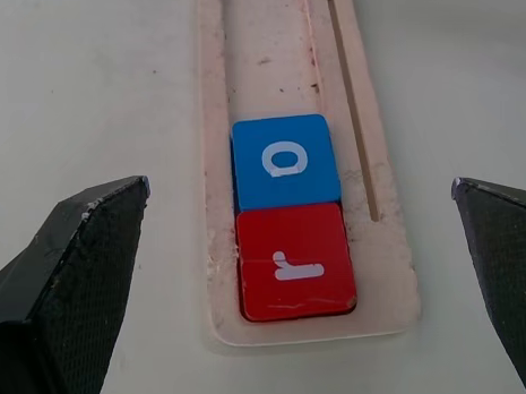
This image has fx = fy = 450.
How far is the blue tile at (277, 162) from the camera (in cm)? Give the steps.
Physical size ≈ 3.1 cm
Edges: (234, 167), (333, 156)
Size in pixels = √((333 - 234)² + (167 - 156)²) = 100 px
Distance from the camera = focal length · physical size / size in pixels = 450 · 3.1 / 100 = 13.9 cm
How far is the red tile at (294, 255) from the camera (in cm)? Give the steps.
Physical size ≈ 3.0 cm
Edges: (290, 207), (300, 316)
Size in pixels = √((300 - 290)² + (316 - 207)²) = 109 px
Distance from the camera = focal length · physical size / size in pixels = 450 · 3.0 / 109 = 12.4 cm
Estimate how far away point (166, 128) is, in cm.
15.2
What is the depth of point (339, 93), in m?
0.155
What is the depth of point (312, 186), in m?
0.134
